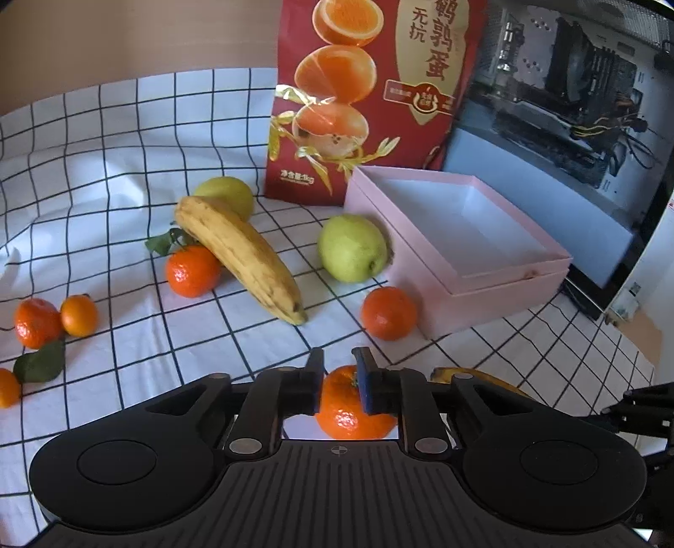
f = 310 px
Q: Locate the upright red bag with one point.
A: <362, 97>
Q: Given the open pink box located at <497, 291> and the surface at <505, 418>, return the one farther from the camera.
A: the open pink box located at <497, 291>
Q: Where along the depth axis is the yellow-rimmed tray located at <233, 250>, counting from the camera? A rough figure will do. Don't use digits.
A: not in view
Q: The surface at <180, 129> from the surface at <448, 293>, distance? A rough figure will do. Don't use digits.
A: thirty-five centimetres
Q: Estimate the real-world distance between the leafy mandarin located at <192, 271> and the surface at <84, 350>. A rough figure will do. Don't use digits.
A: eleven centimetres
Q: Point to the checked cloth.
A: <127, 169>
